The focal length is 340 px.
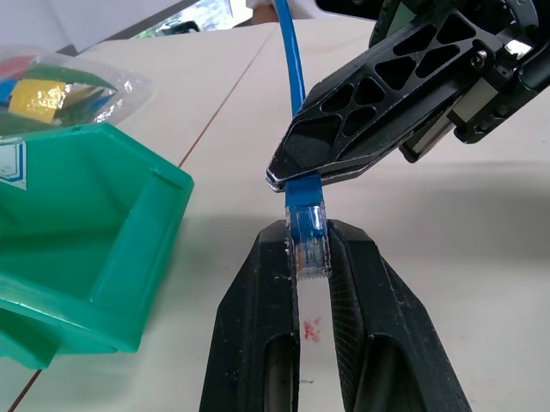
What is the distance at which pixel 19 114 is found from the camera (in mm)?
286

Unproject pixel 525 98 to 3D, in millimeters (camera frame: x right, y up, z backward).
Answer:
(77, 33, -103)

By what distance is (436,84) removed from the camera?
0.095m

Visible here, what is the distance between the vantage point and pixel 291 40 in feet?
0.334

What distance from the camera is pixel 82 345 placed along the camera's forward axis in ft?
0.540

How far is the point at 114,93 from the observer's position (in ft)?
1.220

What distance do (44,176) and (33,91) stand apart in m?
0.145

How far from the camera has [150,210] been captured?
7.56 inches

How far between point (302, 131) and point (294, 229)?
1.09 inches

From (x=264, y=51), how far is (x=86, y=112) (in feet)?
0.859

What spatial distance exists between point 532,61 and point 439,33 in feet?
0.091

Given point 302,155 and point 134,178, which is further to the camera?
point 134,178

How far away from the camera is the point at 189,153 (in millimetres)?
309

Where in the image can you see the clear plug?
(308,245)

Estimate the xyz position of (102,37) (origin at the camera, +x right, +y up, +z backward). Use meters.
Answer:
(-0.371, 0.366, -0.723)

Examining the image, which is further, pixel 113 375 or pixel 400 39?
pixel 113 375

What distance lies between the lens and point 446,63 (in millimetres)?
94

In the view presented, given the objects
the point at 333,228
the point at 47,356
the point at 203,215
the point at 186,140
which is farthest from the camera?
the point at 186,140
